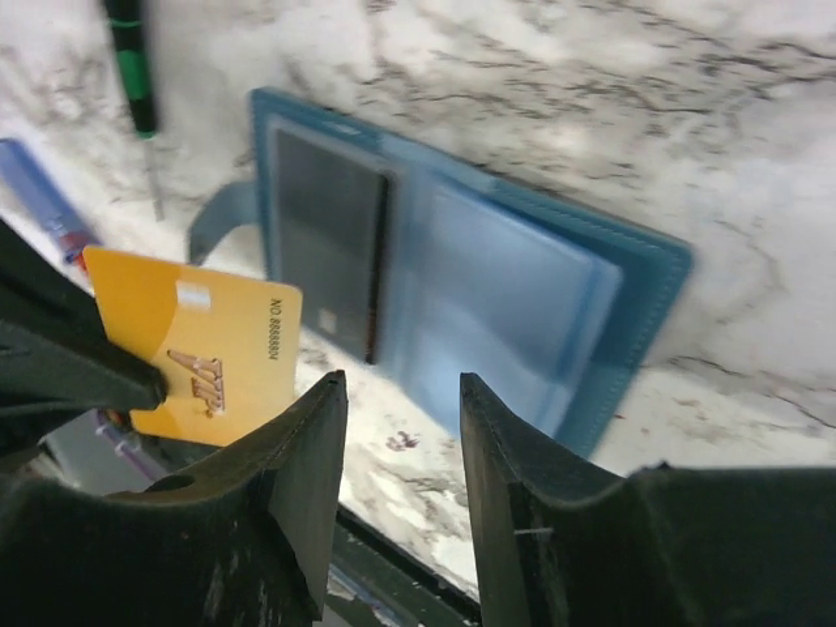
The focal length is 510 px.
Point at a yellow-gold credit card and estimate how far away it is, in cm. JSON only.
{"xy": [218, 332], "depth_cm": 14.3}
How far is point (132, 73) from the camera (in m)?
0.22
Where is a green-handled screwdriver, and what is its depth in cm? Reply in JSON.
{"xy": [135, 62], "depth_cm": 21.5}
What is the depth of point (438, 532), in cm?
26.9
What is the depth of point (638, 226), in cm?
13.6
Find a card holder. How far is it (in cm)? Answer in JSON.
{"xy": [446, 268], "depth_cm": 16.6}
